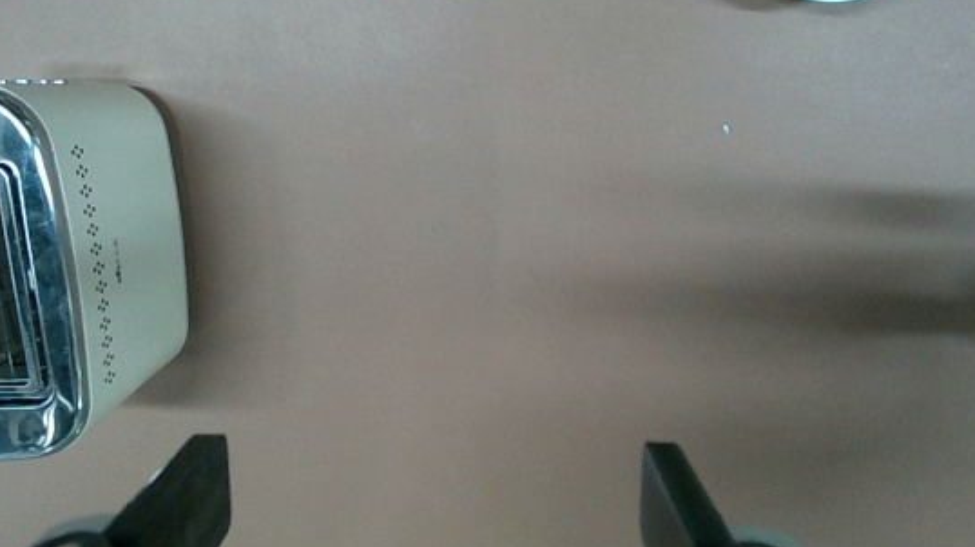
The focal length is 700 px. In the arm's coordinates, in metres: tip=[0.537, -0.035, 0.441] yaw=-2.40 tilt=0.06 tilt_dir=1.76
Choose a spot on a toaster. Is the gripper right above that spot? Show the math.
Toaster: at (31, 263)
Where the gripper would land: (486, 213)
Offset right in the picture: about -0.284 m
Offset up in the picture: about -0.003 m
Picture right, in the arm's axes = (cos(yaw), sin(yaw)) = (cos(-2.40), sin(-2.40)) = (-0.737, -0.675)
Picture up, in the arm's axes = (-sin(yaw), cos(yaw)) = (0.675, -0.737)
Move = offset right * picture right + offset up * picture up = -0.284 * (-0.737, -0.675) + (-0.003) * (0.675, -0.737) = (0.207, 0.194) m
Target = tip + move = (0.537, -0.035) + (0.207, 0.194) = (0.744, 0.159) m
Length of the move = sqrt(0.207^2 + 0.194^2) = 0.284 m
Lined up (within 0.02 m)? 0.284 >= 0.02, so no
